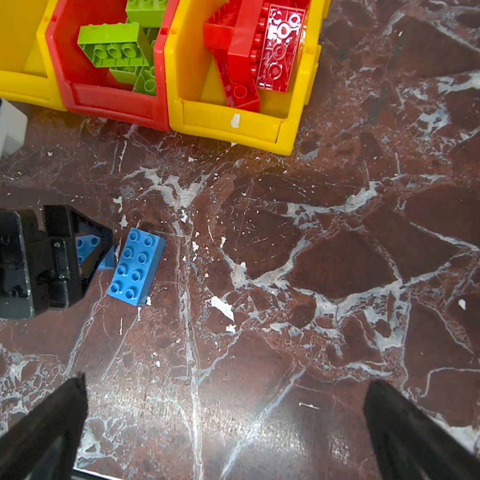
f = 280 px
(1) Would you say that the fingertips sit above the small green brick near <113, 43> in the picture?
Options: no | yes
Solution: no
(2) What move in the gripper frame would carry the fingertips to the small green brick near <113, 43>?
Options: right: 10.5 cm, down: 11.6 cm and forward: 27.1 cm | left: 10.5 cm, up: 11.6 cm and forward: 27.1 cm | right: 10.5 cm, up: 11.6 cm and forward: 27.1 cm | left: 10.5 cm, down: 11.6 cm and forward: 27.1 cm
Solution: left: 10.5 cm, up: 11.6 cm and forward: 27.1 cm
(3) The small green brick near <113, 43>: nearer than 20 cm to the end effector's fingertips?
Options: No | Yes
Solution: No
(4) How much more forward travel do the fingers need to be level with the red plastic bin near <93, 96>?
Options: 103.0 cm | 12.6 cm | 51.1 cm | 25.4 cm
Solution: 25.4 cm
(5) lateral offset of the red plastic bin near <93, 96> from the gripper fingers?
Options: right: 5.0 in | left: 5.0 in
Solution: left: 5.0 in
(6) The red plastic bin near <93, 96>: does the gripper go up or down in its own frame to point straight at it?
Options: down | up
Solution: up
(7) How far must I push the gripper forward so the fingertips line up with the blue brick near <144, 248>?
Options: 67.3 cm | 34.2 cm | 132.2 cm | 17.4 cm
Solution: 17.4 cm
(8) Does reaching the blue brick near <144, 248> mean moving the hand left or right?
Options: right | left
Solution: left
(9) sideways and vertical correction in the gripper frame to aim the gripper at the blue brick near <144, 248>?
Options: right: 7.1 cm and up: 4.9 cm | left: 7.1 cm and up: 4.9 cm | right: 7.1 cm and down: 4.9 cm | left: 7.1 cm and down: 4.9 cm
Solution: left: 7.1 cm and down: 4.9 cm
